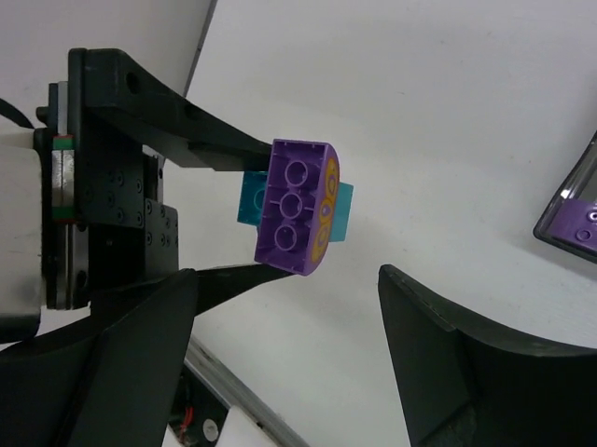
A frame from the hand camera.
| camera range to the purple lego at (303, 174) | 18 centimetres |
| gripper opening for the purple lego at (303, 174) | 4 centimetres |
